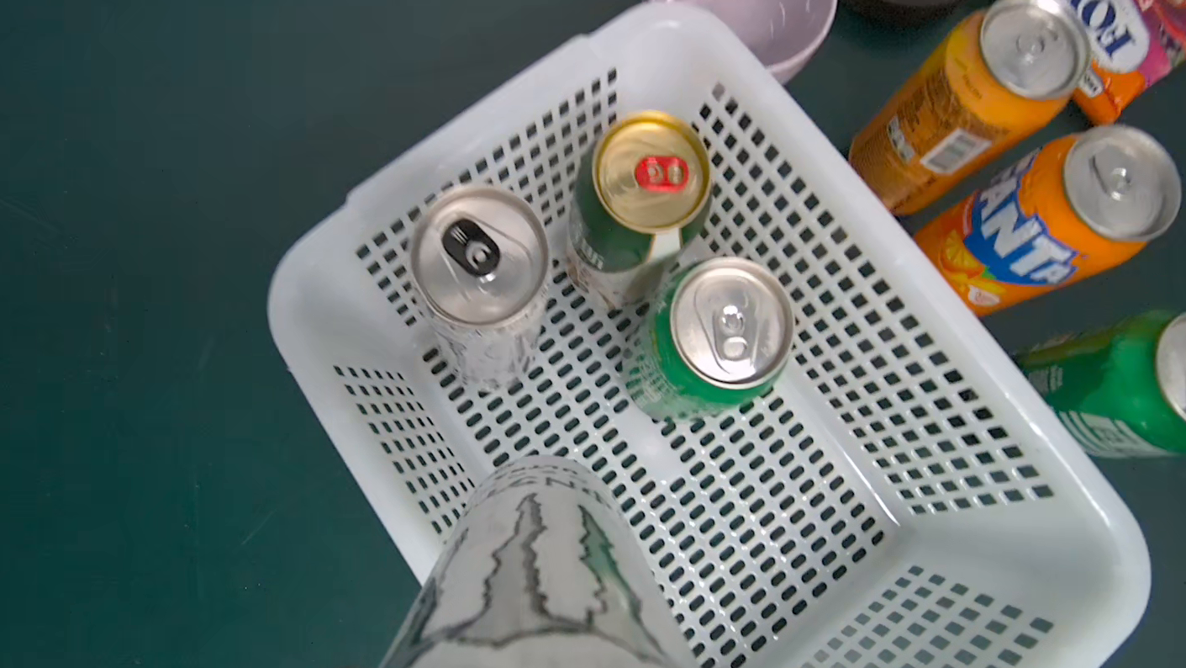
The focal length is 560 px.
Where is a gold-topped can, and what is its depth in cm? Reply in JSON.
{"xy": [640, 201], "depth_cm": 25.1}
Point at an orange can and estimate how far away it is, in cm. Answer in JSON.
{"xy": [1083, 201], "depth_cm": 25.4}
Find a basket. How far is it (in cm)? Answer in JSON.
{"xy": [898, 552], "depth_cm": 33.7}
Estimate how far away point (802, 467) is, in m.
0.345
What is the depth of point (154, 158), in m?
0.377
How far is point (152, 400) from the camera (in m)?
0.352
